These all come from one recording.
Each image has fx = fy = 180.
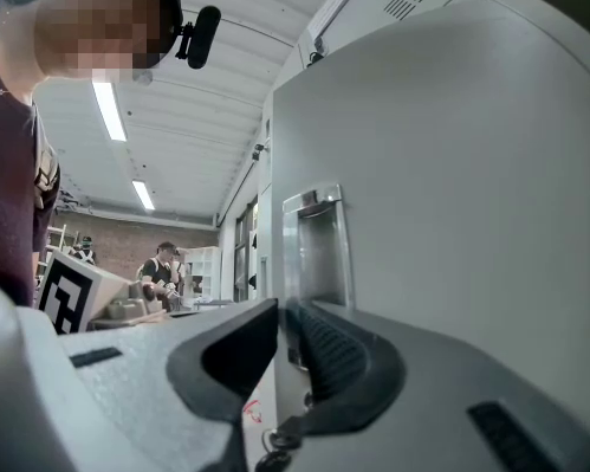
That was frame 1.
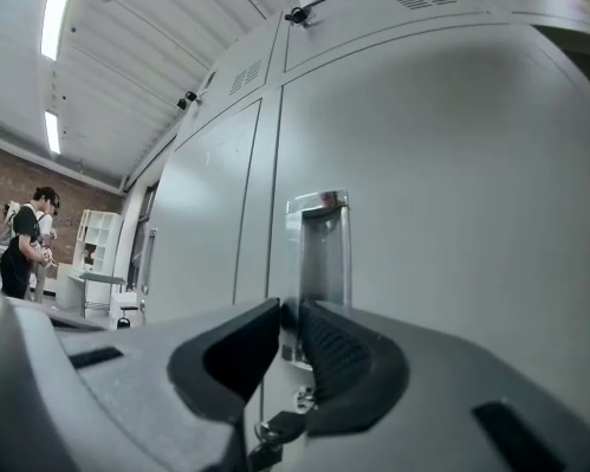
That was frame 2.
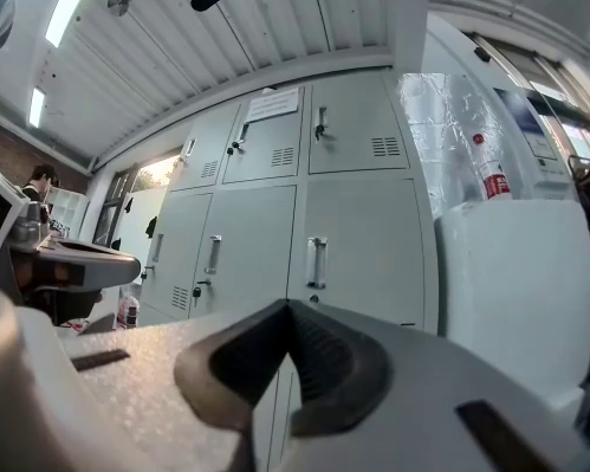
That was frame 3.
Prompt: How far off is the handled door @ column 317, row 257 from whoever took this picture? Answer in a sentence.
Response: From the lens, the handled door @ column 317, row 257 is about 1.3 ft away.

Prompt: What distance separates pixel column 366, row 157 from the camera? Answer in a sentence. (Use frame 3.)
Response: The distance from the camera to pixel column 366, row 157 is 1.4 ft.

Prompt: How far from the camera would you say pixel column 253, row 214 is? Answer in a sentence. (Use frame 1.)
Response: The distance from the camera to pixel column 253, row 214 is 10.5 ft.

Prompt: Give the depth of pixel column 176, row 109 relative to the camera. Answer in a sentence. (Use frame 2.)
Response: Pixel column 176, row 109 is at a depth of 5.1 ft.

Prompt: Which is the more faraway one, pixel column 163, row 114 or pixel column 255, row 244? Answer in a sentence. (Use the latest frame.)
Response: Between pixel column 255, row 244 and pixel column 163, row 114, the one that lies farther from the camera is pixel column 163, row 114.

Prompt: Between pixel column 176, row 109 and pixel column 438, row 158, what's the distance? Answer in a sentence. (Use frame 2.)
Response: Measured in 3D, the distance from pixel column 176, row 109 to pixel column 438, row 158 is 8.3 ft.

